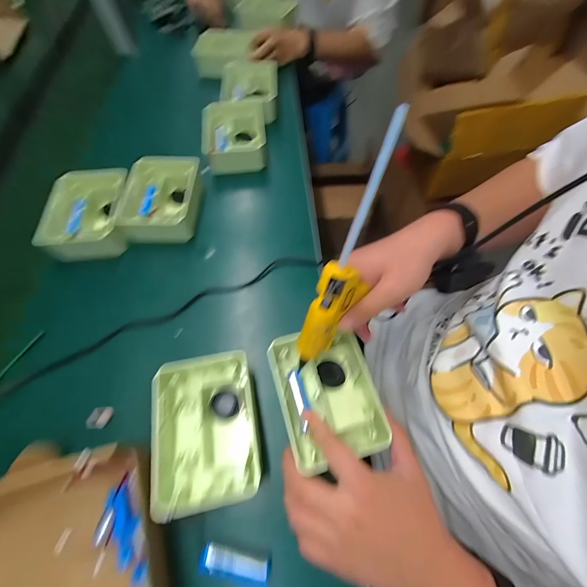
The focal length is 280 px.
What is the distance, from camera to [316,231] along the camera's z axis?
1.101 meters

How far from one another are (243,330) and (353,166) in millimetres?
1057

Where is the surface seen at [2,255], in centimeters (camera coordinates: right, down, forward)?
(-117.0, -15.1, 112.7)

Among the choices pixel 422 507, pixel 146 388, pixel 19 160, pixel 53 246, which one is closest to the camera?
pixel 422 507

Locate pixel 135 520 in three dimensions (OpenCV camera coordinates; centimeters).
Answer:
(-15.4, 22.1, 27.3)

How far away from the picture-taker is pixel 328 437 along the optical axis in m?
0.297

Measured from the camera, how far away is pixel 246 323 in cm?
40.3

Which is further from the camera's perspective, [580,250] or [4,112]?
[4,112]

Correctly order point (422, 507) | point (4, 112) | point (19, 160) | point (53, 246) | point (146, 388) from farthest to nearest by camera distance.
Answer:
point (19, 160), point (4, 112), point (53, 246), point (146, 388), point (422, 507)

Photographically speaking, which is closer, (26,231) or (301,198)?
(301,198)

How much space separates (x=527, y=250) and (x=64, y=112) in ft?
4.522

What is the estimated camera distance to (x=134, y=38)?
0.799 meters

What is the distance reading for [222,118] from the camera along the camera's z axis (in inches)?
21.79

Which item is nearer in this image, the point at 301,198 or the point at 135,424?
the point at 135,424

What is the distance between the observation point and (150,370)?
1.225ft

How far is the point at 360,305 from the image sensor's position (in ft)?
0.993

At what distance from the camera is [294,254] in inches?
45.27

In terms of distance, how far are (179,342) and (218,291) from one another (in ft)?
0.299

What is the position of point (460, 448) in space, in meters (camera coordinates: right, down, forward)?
(0.176, 0.163, 0.295)

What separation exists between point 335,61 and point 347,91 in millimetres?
381

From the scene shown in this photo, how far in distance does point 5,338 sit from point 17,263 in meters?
0.958

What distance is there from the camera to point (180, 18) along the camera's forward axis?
794 millimetres

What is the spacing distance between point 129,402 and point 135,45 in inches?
39.56
